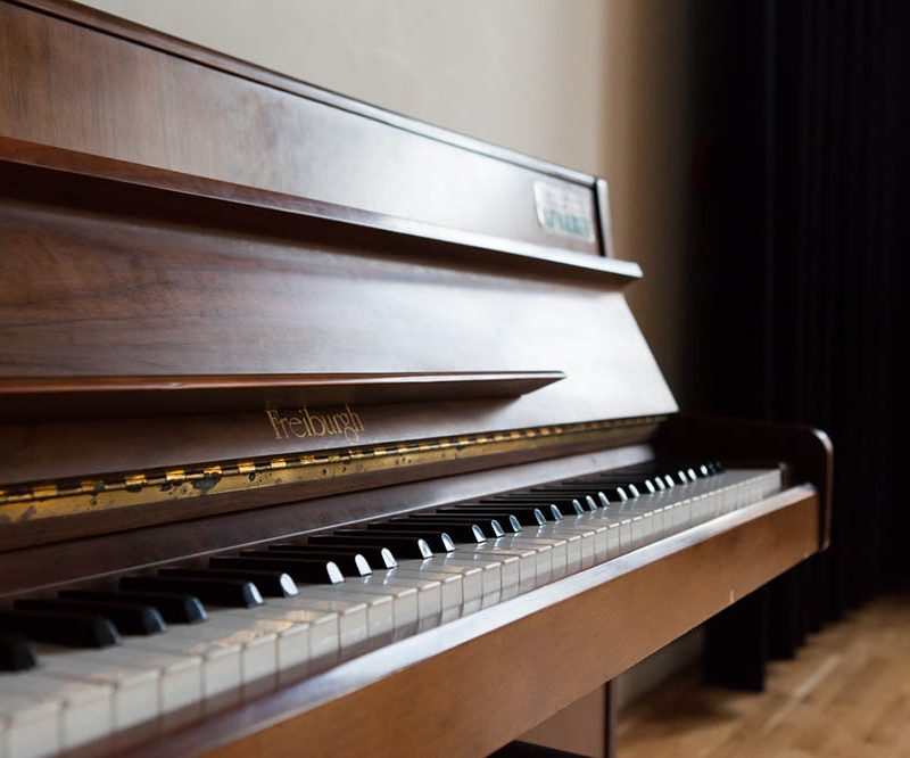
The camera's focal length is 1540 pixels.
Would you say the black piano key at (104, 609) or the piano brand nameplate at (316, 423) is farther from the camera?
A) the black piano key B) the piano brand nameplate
B)

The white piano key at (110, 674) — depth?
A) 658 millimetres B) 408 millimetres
A)

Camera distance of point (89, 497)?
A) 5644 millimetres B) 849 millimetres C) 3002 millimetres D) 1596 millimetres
B)

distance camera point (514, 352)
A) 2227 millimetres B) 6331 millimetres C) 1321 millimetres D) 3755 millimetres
C)

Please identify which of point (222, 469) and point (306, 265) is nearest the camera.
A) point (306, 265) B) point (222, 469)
B)

